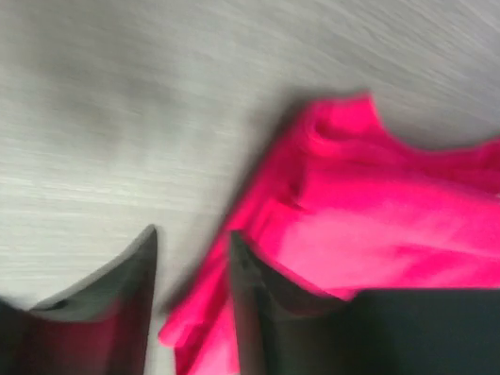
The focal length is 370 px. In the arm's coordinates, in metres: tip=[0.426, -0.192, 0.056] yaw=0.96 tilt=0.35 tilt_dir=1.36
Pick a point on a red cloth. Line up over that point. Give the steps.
Red cloth: pixel (350, 210)
Where the gripper would land: (168, 168)
Offset right in the image ≈ 0.080 m
Offset up in the image ≈ -0.017 m
Image right, in the arm's axes = (cos(yaw), sin(yaw)) = (cos(0.96), sin(0.96)) = (0.574, 0.819)
Image up, in the arm's axes = (-sin(yaw), cos(yaw)) = (-0.819, 0.574)
Move = offset right · image right + offset up · image up = 0.080 · (0.574, 0.819) + (-0.017) · (-0.819, 0.574) = (0.060, 0.056) m
Goal = tip + move = (0.426, -0.192) + (0.060, 0.056) = (0.486, -0.136) m
Length of the move = √(0.060² + 0.056²) = 0.082 m
Already lined up (within 0.02 m)? 0.082 ≥ 0.02, so no
